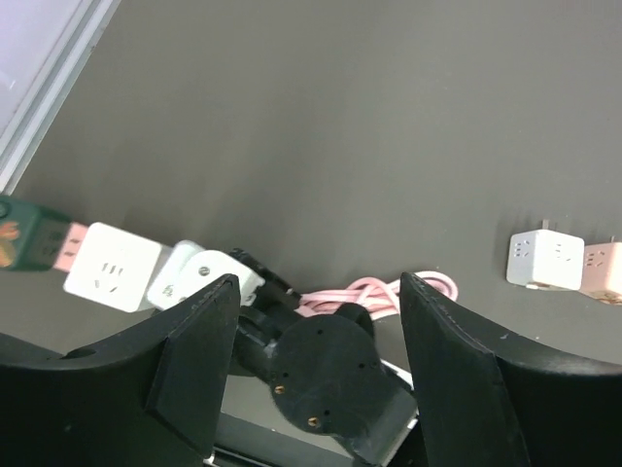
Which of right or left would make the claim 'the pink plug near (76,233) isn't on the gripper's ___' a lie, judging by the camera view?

left

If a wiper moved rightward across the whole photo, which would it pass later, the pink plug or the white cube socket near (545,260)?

the white cube socket

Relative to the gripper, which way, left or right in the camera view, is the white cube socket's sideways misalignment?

right

